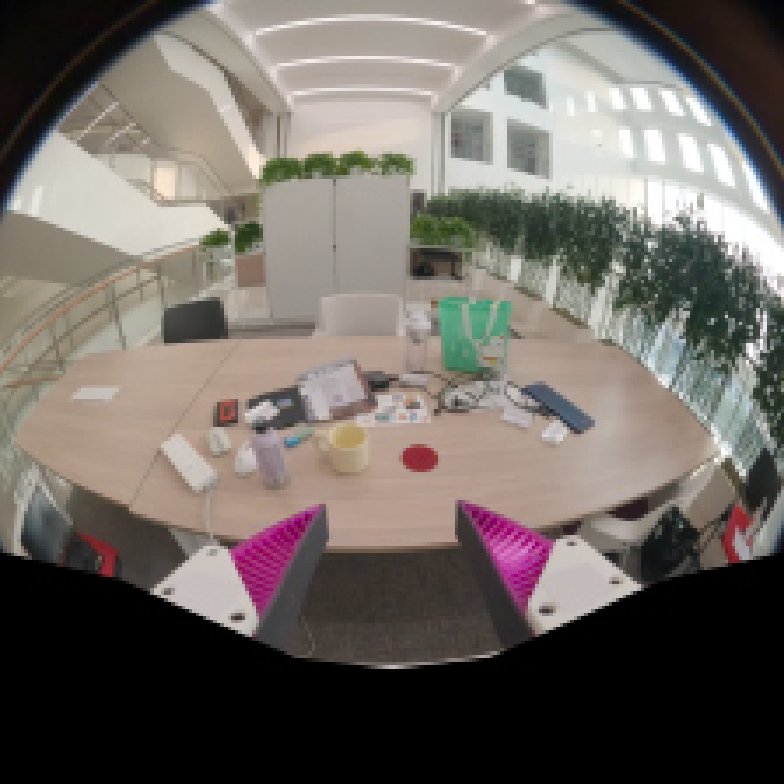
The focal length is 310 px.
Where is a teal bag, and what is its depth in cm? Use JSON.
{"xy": [474, 330], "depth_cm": 103.1}
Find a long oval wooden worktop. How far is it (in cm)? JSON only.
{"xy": [141, 477], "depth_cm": 57.6}
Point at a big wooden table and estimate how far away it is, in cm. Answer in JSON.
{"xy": [141, 439], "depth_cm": 69.7}
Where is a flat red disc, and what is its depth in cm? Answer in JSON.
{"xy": [421, 456], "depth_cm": 75.1}
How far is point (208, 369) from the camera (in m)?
1.083
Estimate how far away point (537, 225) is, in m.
3.257
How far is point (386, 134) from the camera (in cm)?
494.4
